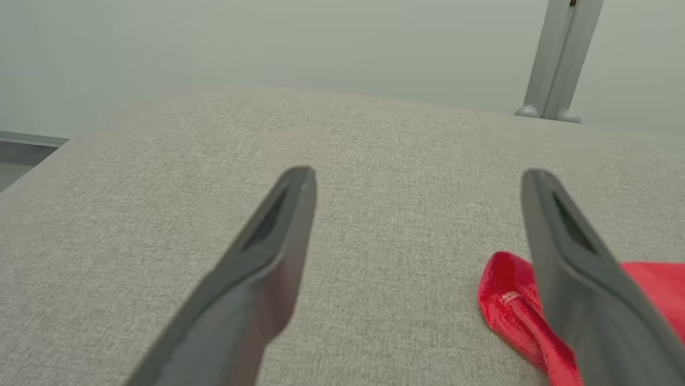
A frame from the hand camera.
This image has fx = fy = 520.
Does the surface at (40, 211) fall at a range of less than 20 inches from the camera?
yes
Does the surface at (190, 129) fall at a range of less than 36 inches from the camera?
yes
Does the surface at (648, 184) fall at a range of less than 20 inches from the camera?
yes
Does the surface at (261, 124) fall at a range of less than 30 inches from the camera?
yes
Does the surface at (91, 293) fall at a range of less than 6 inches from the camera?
no
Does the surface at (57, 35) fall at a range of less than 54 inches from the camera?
yes
